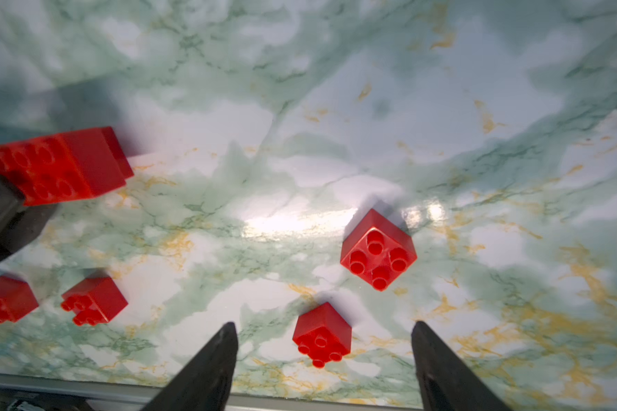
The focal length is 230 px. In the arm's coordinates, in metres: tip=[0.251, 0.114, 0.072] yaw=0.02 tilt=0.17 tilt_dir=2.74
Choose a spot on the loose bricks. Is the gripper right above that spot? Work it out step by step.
Loose bricks: pixel (321, 334)
Spot straight below the gripper: (332, 247)
Offset right in the picture ≈ -0.004 m
Offset up in the picture ≈ -0.057 m
Picture right, in the arm's axes = (cos(yaw), sin(yaw)) = (cos(0.02), sin(0.02)) = (1.000, 0.020)
Picture up, in the arm's axes = (-sin(yaw), cos(yaw)) = (-0.020, 1.000)
Move = offset right * picture right + offset up * picture up = -0.004 * (1.000, 0.020) + (-0.057) * (-0.020, 1.000) = (-0.003, -0.057) m
Goal = tip + move = (0.251, 0.114) + (-0.003, -0.057) = (0.248, 0.057) m
Distance to move = sqrt((-0.003)^2 + (-0.057)^2) = 0.057 m
Lined up (within 0.02 m)? 0.057 >= 0.02, so no
